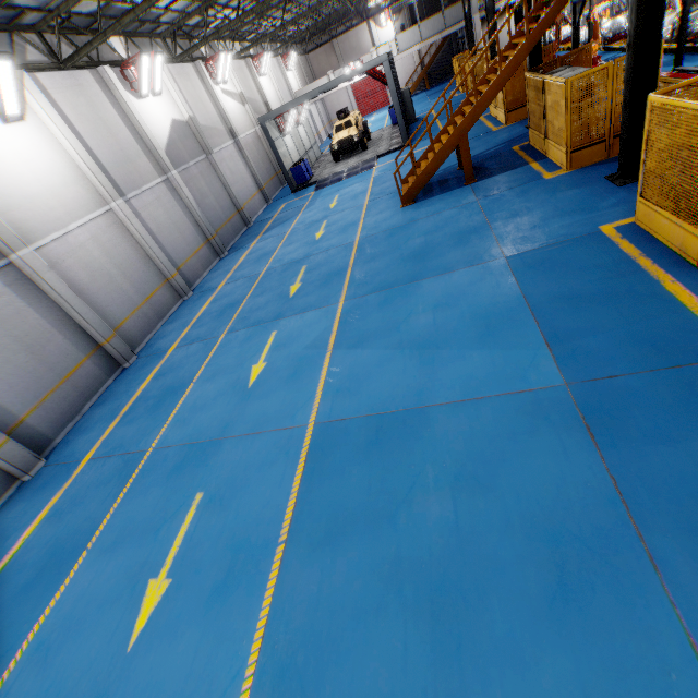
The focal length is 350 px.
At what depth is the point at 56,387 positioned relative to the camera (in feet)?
31.3

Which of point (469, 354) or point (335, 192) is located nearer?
point (469, 354)

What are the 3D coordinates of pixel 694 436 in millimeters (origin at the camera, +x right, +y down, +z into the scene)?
(3806, 968, 3848)

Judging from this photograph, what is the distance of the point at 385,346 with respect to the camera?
713 cm

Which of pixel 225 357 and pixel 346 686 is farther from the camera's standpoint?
pixel 225 357

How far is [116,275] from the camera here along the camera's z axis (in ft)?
39.1

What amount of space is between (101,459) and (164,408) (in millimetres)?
1634

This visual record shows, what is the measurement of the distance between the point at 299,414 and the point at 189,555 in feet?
8.85

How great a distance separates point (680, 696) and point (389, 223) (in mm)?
12041

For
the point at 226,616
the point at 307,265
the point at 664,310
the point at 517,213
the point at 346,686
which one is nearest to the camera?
the point at 346,686

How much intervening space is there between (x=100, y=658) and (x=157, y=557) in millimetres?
1182

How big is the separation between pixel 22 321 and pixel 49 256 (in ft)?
7.08

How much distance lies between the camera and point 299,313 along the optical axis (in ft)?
31.8

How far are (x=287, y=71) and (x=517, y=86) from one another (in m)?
26.8

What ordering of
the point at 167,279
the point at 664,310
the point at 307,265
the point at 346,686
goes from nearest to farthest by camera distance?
the point at 346,686, the point at 664,310, the point at 307,265, the point at 167,279

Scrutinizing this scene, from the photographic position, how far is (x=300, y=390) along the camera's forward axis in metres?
7.08

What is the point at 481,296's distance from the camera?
23.6 ft

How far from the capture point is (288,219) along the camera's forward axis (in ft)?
59.9

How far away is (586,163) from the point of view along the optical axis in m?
9.88

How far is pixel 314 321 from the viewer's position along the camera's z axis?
904 centimetres

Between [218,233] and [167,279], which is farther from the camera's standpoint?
[218,233]

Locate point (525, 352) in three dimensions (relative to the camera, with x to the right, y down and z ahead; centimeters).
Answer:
(284, 6, 563)

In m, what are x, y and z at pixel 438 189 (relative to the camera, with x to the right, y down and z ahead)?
(3.36, -5.97, 13.04)
